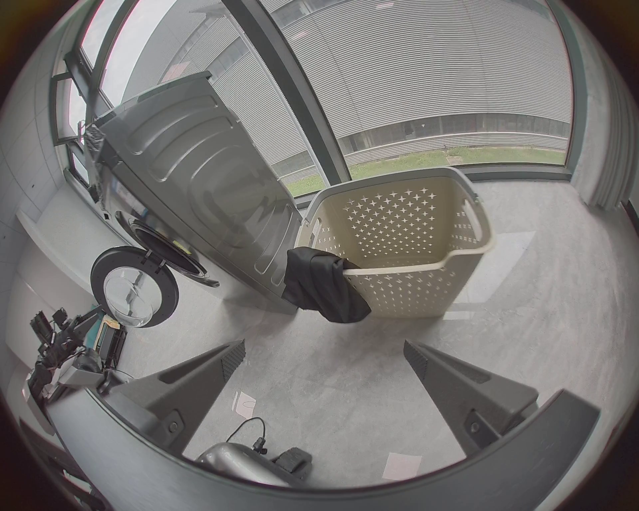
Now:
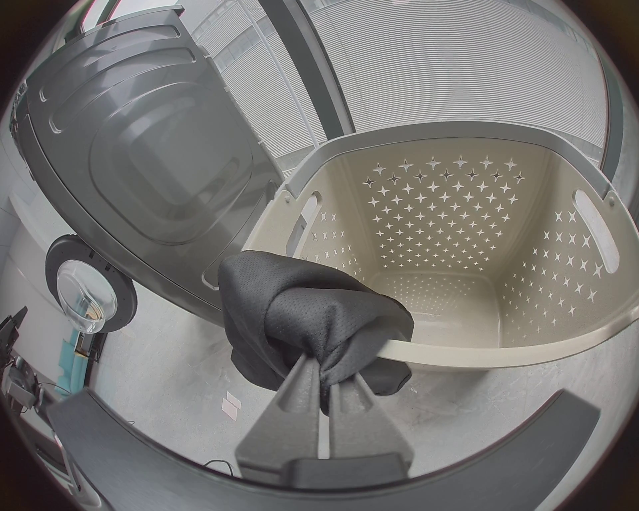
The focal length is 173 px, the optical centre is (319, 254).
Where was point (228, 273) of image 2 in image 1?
[293, 253]
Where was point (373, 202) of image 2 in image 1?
[350, 218]
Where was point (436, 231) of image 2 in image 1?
[391, 231]
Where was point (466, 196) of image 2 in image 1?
[401, 210]
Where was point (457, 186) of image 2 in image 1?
[395, 205]
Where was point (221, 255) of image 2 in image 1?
[264, 253]
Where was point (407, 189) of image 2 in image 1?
[368, 210]
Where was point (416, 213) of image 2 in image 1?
[376, 222]
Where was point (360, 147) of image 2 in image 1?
[339, 191]
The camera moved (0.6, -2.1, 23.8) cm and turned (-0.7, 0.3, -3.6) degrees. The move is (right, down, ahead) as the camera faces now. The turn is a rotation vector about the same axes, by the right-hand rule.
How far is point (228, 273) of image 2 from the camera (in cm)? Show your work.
In image 1: (293, 253)
Lens distortion: too large to triangulate
Depth by eye ≈ 10.1 cm
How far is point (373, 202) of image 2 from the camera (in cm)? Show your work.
In image 1: (350, 218)
Lens distortion: small
With the camera's turn undone = (350, 218) rotated by (0.7, -0.3, 3.6) degrees = (351, 218)
Disparity in x = 351 − 373 = -22 px
Pixels from centre = 351 − 319 = 32 px
Depth = (focal length × move right − pixels from centre × move ahead) ÷ disparity = (173 × 0.6 − 32 × 23.8) ÷ (-22) = (103.8 − 761.6) ÷ (-22) = -657.8 ÷ (-22) = 29.9 cm
